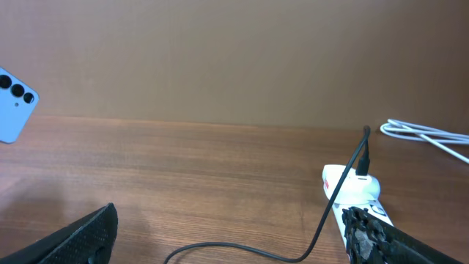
(1) From the jaws, how far left or right is the phone?
Solution: Left 24.6 centimeters.
(2) How far into the scene is the phone, counting from the camera?
Solution: 27.0 centimeters.
